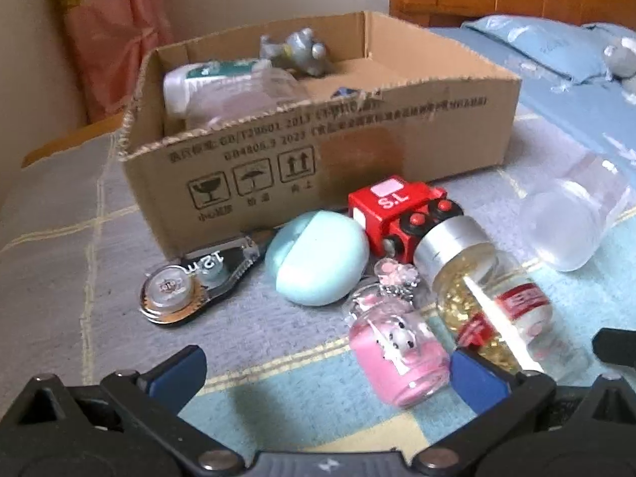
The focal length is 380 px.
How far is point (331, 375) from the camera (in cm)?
16.6
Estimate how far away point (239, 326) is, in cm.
18.4
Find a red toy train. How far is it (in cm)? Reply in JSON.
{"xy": [398, 220], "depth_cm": 19.6}
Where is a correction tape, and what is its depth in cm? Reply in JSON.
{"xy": [192, 285], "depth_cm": 19.0}
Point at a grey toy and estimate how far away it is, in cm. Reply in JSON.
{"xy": [298, 51], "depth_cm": 33.2}
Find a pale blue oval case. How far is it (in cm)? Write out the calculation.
Position in the image: (318, 260)
Edges: (274, 280), (365, 235)
Span in pixels = √((365 − 274)² + (280 − 235)²) = 102 px
Real span ≈ 5.3 cm
Depth = focal length × real span ÷ span in pixels = 380 × 5.3 ÷ 102 = 19.7 cm
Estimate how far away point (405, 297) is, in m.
0.170
